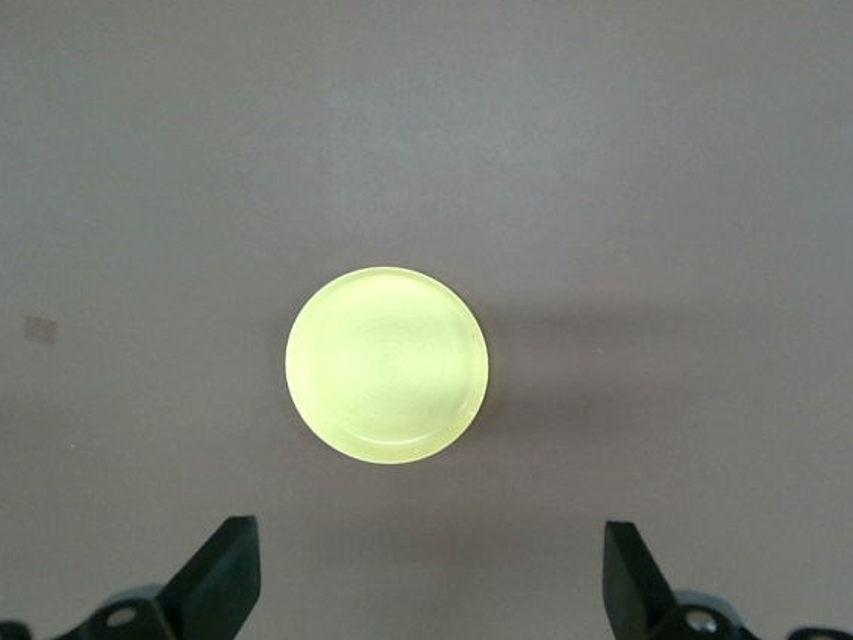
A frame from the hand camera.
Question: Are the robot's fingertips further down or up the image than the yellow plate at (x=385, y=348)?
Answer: down

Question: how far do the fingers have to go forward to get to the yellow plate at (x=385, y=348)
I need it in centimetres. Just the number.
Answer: 38.7

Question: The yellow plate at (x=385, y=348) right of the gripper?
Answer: nope

